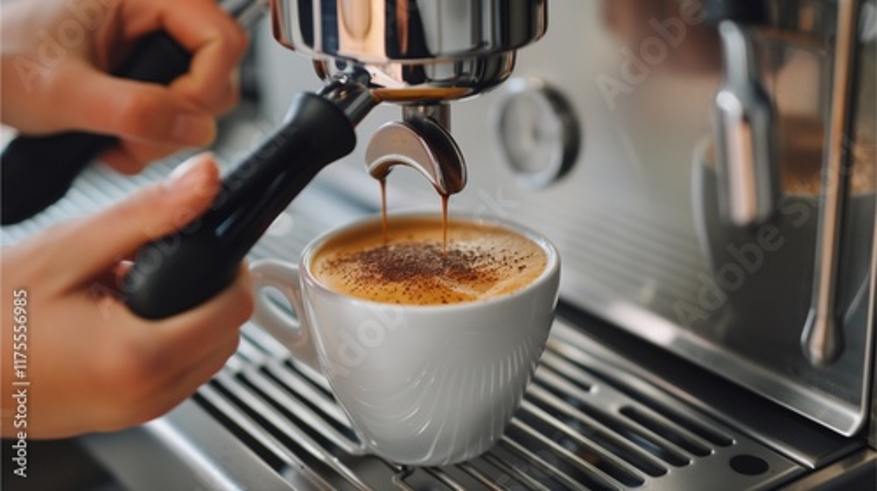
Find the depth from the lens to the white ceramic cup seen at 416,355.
About 56.1 centimeters from the camera.
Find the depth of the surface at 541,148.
About 69.0 centimeters from the camera.
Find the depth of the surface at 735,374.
About 63.3 centimeters from the camera.
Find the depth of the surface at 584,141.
About 67.3 centimeters from the camera.
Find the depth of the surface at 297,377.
About 66.2 centimeters from the camera.
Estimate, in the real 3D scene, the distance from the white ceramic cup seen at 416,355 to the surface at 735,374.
They're about 13.7 centimeters apart.
